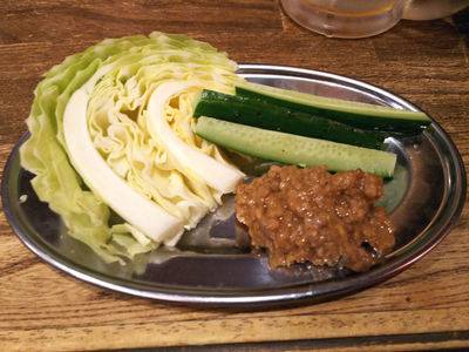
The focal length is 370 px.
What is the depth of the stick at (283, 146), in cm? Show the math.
Edge pixels: (194, 130), (394, 169)
Actual size: about 10.7 cm
Size in pixels = sqrt((394 - 194)^2 + (169 - 130)^2) = 204 px
Depth = focal length * actual size / size in pixels = 370 * 10.7 / 204 = 19.4 cm
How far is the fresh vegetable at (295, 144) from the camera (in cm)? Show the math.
Edge pixels: (194, 130), (394, 168)
Actual size: about 10.6 cm
Size in pixels = sqrt((394 - 194)^2 + (168 - 130)^2) = 204 px
Depth = focal length * actual size / size in pixels = 370 * 10.6 / 204 = 19.2 cm
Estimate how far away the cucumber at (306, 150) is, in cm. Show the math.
Edge pixels: (194, 129), (395, 168)
Actual size: about 10.7 cm
Size in pixels = sqrt((395 - 194)^2 + (168 - 129)^2) = 205 px
Depth = focal length * actual size / size in pixels = 370 * 10.7 / 205 = 19.3 cm
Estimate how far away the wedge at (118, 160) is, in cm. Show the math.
Edge pixels: (132, 35), (131, 259)
Actual size: about 10.6 cm
Size in pixels = sqrt((132 - 131)^2 + (259 - 35)^2) = 224 px
Depth = focal length * actual size / size in pixels = 370 * 10.6 / 224 = 17.5 cm
